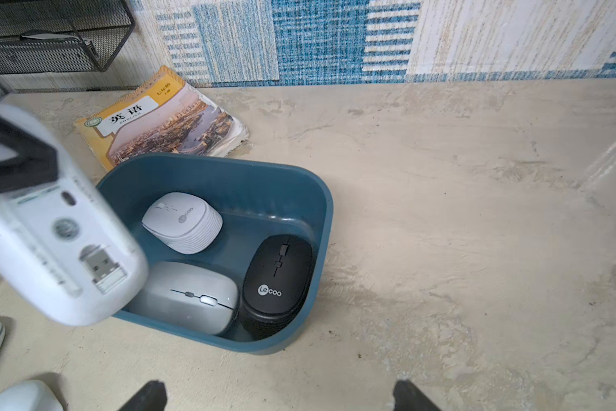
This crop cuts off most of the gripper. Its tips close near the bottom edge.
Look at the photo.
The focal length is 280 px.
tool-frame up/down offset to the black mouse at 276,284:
down 2 inches
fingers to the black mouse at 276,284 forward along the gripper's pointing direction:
5 inches
